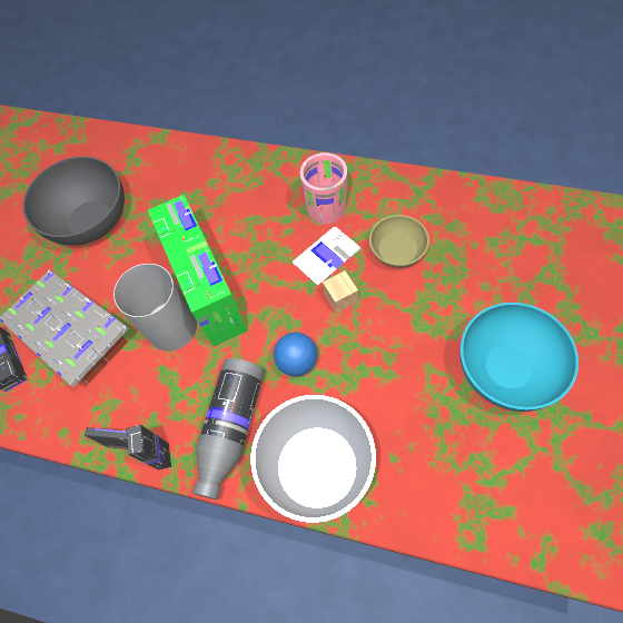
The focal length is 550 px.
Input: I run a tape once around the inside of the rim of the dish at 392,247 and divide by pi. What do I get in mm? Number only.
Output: 77
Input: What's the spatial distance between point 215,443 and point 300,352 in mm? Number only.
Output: 148
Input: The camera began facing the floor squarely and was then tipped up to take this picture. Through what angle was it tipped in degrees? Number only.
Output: 25
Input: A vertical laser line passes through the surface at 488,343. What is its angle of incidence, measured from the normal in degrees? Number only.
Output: 30
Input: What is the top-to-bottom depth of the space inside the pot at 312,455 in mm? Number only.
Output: 72
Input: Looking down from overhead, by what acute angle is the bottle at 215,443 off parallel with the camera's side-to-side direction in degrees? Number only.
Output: 77
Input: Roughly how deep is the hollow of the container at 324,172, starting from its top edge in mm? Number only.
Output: 82
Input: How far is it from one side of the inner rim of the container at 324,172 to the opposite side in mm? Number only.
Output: 56
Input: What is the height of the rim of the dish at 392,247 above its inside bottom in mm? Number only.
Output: 23
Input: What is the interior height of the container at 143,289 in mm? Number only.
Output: 106
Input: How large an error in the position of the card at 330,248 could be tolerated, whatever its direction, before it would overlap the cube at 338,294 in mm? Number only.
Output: 17
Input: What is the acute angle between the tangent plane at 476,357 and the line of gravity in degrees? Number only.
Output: 56
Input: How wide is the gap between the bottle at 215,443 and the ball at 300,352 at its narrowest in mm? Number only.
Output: 16
